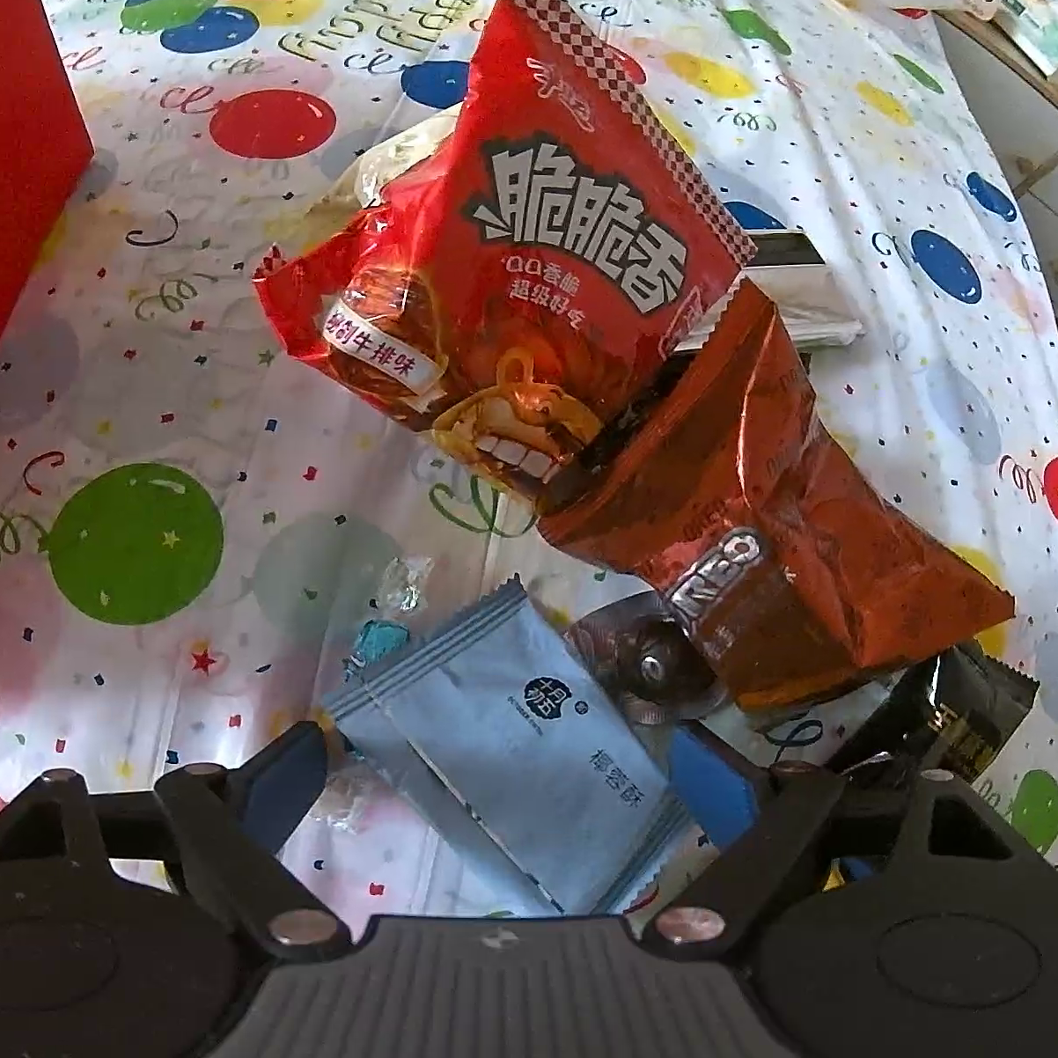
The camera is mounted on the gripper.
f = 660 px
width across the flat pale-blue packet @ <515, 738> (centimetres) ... 5.1
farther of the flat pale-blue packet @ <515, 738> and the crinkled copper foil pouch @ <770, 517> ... flat pale-blue packet
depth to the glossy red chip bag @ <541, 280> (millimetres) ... 130
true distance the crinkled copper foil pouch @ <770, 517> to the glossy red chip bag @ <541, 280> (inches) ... 2.7
